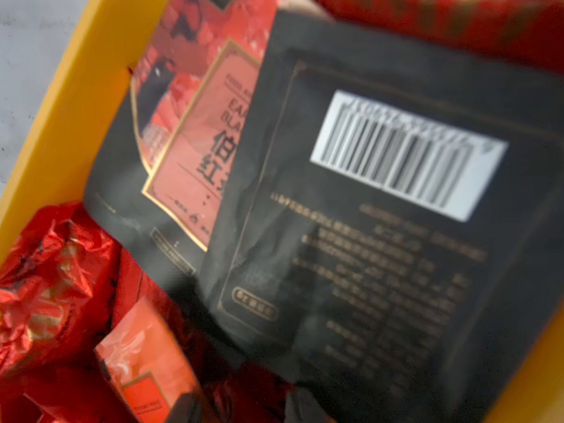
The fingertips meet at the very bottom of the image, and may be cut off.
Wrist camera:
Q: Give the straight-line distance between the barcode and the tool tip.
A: The gap is 3.2 inches.
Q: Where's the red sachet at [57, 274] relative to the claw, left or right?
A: Left!
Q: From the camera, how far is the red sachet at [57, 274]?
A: 5.2 inches or so.
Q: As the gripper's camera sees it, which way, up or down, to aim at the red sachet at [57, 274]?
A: Move up in the image.
